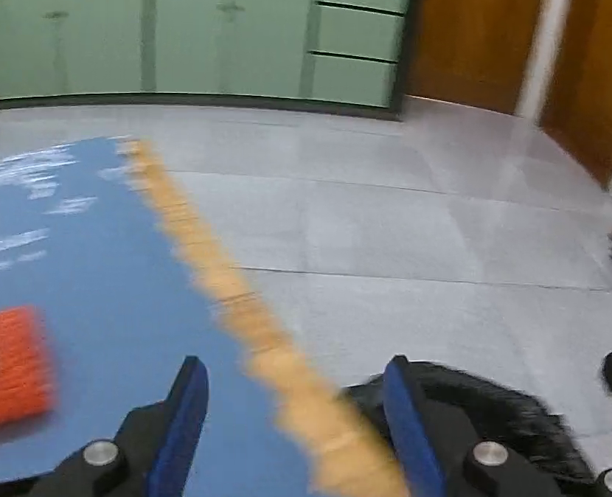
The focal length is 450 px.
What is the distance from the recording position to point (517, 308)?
1.076 m

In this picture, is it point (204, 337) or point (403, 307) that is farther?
point (403, 307)

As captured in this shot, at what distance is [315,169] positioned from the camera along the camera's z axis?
155.9 centimetres

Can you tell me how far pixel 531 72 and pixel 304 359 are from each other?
2.855 m

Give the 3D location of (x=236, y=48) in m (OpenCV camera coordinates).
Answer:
(-0.302, -0.882, 1.845)

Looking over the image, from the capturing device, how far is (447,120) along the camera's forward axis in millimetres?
2237

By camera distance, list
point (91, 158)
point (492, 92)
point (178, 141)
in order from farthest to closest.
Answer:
point (492, 92) → point (178, 141) → point (91, 158)

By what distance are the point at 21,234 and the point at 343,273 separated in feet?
2.913

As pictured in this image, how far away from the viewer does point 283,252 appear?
1.162 meters

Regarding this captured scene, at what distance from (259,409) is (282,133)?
5.522ft

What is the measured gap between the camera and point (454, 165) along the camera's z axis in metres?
1.756

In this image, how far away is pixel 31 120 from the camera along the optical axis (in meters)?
1.786

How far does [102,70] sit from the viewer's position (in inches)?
73.20

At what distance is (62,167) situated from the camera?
374 mm

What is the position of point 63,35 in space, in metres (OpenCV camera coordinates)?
(-1.126, -1.005, 1.729)

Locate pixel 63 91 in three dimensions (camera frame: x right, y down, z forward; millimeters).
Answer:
(-1179, -778, 1899)

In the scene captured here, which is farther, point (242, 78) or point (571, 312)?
point (242, 78)

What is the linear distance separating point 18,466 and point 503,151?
7.224 feet

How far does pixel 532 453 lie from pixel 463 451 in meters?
0.470

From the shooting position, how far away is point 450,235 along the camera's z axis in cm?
131.8

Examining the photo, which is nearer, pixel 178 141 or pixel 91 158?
pixel 91 158

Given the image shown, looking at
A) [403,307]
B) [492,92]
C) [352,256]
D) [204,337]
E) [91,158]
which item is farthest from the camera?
[492,92]

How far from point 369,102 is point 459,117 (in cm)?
61.9
